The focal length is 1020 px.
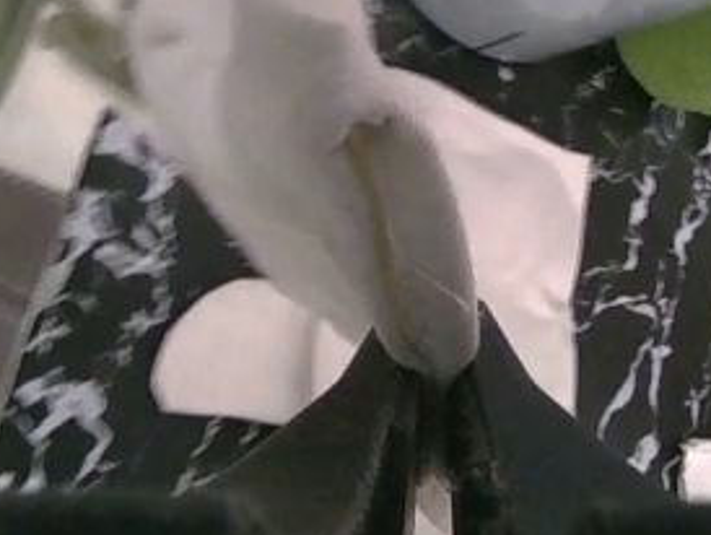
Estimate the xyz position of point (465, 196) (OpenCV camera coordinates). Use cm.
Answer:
(4.3, -2.8, 39.6)

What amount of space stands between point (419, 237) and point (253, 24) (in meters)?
0.042

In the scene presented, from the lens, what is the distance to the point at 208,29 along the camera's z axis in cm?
14.2

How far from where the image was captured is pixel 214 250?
1.124 ft

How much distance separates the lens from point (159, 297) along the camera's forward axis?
0.330 meters

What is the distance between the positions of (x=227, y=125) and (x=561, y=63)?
1.121ft

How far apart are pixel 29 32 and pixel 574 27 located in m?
0.200

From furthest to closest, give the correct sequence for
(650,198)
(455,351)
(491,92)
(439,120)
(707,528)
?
1. (650,198)
2. (491,92)
3. (439,120)
4. (455,351)
5. (707,528)

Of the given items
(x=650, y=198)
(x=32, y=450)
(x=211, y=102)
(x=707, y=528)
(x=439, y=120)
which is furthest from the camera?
(x=650, y=198)

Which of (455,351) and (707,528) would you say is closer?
(707,528)

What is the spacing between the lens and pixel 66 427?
0.309m

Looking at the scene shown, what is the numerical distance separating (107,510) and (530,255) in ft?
1.270

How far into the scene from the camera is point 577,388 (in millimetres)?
431

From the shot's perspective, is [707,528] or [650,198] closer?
[707,528]

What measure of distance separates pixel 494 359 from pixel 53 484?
221 millimetres

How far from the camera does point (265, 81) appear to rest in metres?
0.136

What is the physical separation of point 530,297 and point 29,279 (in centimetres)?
19.6

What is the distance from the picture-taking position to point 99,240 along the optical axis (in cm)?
32.2

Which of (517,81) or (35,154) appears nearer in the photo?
(35,154)

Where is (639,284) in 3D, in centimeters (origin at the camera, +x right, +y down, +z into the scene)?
(13.2, 0.8, 46.4)

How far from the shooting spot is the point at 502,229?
0.406 m

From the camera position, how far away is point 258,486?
82 mm

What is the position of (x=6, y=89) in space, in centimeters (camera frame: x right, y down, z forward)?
(-10.0, -5.2, 30.1)
